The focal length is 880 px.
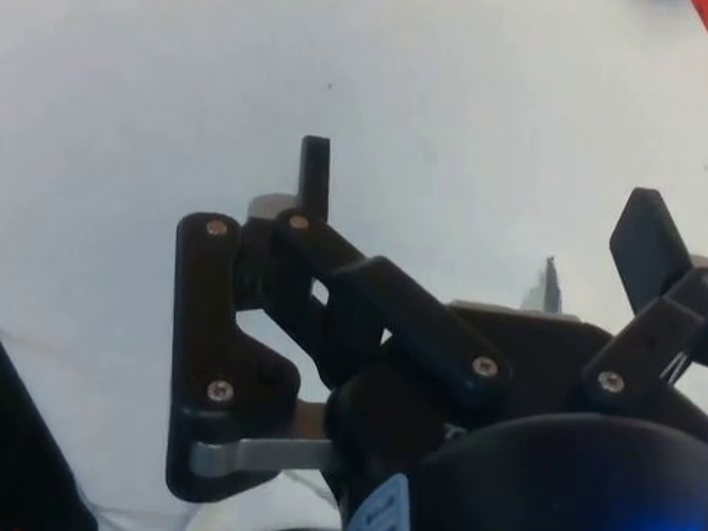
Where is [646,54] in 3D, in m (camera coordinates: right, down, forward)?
(0.144, -0.104, 0.439)

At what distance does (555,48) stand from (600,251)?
137mm

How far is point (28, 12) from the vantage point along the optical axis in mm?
452

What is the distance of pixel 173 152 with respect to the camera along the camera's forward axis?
0.502 meters

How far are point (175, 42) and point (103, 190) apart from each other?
0.113 m

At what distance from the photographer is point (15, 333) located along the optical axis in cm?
61.8

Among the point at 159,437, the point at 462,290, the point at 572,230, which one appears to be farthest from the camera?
the point at 159,437

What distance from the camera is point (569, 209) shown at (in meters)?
0.505

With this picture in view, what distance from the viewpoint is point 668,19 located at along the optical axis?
0.426 metres

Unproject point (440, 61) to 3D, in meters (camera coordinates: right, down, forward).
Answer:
(0.044, -0.103, 0.450)

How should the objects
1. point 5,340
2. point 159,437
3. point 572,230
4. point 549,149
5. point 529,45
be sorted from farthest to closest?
1. point 159,437
2. point 5,340
3. point 572,230
4. point 549,149
5. point 529,45

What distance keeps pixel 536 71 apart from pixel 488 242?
11.4 cm

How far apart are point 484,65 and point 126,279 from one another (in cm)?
27.0

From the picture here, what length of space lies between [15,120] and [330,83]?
0.178 meters

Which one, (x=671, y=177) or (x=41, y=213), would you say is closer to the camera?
(x=671, y=177)

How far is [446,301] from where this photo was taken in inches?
22.03

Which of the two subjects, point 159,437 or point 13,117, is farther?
point 159,437

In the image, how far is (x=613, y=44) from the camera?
0.437 metres

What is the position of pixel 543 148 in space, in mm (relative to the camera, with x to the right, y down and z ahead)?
(103, -63, 479)

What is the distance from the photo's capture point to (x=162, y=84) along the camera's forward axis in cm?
47.3

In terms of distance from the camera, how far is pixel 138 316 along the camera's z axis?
1.954ft

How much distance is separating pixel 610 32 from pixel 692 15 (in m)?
0.038
